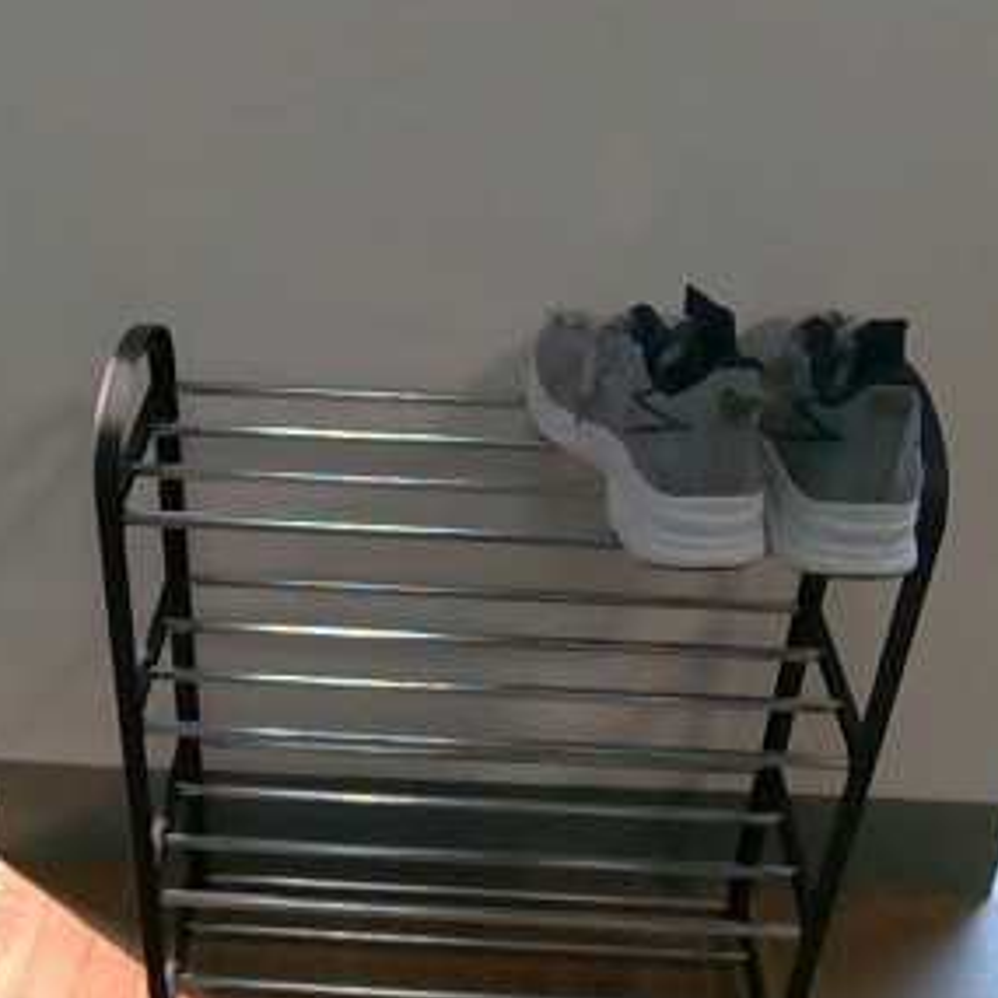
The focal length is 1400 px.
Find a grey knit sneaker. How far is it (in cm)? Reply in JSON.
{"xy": [625, 390], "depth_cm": 78.8}
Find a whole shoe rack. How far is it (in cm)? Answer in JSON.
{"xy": [460, 765], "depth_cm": 114.7}
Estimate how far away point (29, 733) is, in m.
1.12
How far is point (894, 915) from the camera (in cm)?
117.1
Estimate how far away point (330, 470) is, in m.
0.97
